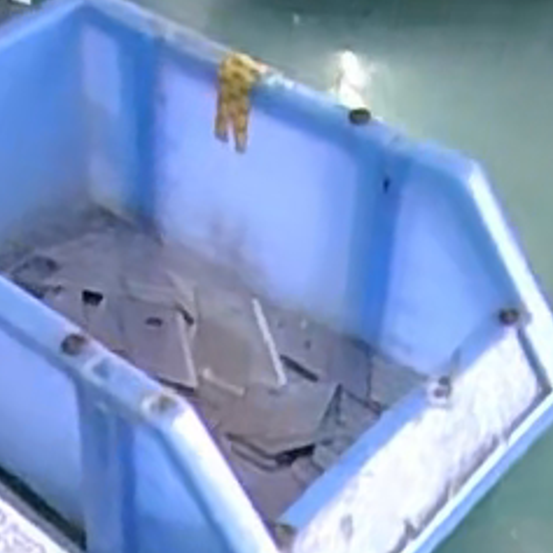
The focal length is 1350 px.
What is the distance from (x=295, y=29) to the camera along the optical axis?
54.2 cm

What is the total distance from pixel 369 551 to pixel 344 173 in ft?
0.355

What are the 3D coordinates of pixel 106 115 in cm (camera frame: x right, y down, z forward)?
(-5.3, -5.0, 41.9)

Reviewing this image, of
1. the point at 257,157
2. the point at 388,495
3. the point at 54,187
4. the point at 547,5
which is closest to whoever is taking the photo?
the point at 388,495

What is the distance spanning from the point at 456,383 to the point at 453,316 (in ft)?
0.133

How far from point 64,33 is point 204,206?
0.226ft

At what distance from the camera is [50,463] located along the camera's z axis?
344mm

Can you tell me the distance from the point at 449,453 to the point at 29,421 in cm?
10.3

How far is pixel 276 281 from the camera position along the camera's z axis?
41.3 centimetres

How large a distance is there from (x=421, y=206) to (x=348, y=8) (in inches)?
10.02

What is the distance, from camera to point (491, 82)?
58.2 centimetres

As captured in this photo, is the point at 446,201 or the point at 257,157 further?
the point at 257,157

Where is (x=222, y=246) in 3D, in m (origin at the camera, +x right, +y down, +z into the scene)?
(-0.017, -0.009, 0.422)

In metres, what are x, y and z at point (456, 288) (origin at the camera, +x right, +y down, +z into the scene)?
(0.048, 0.003, 0.364)

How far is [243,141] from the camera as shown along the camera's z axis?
1.272 feet

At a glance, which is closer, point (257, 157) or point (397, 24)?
point (257, 157)

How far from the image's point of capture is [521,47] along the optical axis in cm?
57.8

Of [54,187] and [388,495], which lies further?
[54,187]

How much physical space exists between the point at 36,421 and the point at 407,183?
0.113 m

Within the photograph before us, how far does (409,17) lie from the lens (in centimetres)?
58.7

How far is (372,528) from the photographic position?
1.016 feet

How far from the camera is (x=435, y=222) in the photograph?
0.358 metres

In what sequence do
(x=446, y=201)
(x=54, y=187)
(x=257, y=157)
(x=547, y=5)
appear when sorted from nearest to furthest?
(x=446, y=201) < (x=257, y=157) < (x=54, y=187) < (x=547, y=5)
